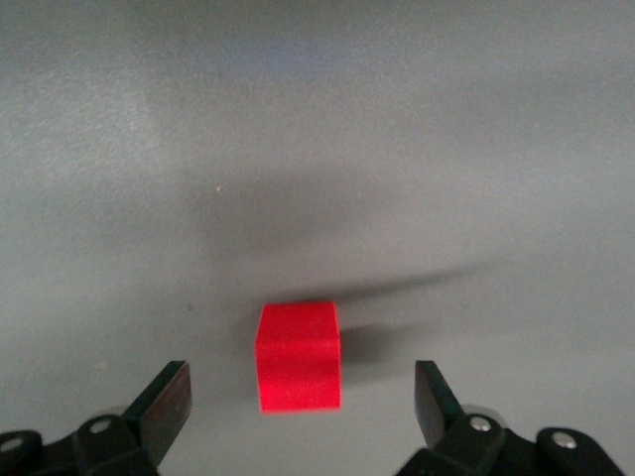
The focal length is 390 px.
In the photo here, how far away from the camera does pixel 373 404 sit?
205 millimetres

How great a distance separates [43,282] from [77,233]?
3.1 centimetres

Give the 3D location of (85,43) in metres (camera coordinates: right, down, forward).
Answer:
(-0.091, -0.076, 0.148)

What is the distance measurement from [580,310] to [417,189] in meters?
0.108

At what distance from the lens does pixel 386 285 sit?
0.603ft

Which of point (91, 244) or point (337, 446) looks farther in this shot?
point (337, 446)

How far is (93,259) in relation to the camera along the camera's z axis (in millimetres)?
175

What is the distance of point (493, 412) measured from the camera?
20.8cm

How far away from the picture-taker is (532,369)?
202 millimetres

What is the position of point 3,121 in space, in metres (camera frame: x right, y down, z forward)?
(-0.129, -0.048, 0.155)

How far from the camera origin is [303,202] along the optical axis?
0.170 metres

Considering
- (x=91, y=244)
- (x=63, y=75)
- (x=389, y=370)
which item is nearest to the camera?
(x=63, y=75)

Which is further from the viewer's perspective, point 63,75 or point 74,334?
point 74,334

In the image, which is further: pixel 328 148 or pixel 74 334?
pixel 74 334

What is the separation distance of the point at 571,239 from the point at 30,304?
0.259 meters

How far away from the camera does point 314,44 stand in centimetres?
15.1

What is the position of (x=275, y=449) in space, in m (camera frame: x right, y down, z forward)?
(-0.025, 0.117, 0.212)

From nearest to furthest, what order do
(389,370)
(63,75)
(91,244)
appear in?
1. (63,75)
2. (91,244)
3. (389,370)

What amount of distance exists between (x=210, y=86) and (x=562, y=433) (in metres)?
0.164

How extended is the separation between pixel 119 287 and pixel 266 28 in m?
0.131

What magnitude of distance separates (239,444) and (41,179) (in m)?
0.165

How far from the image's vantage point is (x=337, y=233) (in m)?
0.175

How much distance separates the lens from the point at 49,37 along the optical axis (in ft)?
0.481
